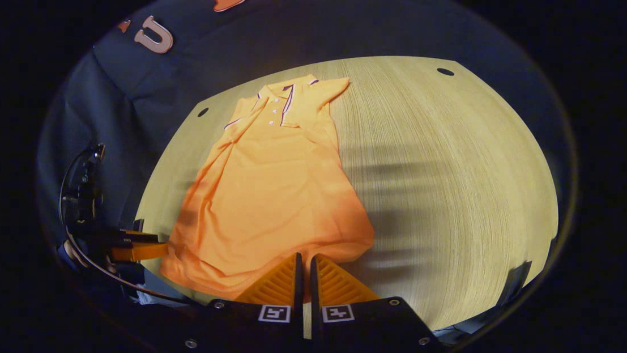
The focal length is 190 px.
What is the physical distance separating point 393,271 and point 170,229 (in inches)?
14.52

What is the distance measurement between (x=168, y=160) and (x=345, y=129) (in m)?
0.489

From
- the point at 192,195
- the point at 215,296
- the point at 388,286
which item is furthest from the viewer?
the point at 192,195

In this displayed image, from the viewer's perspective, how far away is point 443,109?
24.8cm

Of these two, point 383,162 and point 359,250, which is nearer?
point 359,250

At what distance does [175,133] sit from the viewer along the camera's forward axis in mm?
514

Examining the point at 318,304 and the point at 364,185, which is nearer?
the point at 318,304

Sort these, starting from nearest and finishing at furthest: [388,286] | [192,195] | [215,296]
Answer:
[388,286]
[215,296]
[192,195]

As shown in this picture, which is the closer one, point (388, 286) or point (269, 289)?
point (269, 289)

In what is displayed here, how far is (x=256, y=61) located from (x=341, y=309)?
2.318ft

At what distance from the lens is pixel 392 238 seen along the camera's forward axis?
16.9 centimetres

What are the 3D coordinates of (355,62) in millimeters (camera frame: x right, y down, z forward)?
(135, -390, 440)

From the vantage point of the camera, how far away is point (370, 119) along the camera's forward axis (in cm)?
27.6

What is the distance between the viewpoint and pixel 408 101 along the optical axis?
281mm

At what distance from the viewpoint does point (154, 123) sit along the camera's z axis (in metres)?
0.627

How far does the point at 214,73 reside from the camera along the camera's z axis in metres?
0.519

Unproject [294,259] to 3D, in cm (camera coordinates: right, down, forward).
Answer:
(-1.4, 7.5, 13.2)

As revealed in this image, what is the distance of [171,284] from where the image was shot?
18.7cm

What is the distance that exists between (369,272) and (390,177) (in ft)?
0.416

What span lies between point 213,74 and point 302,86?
16.88 inches

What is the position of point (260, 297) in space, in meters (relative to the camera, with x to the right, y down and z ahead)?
(-0.028, 0.077, 0.078)

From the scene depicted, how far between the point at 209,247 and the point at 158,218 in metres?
0.198

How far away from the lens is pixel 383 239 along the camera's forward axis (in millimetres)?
171
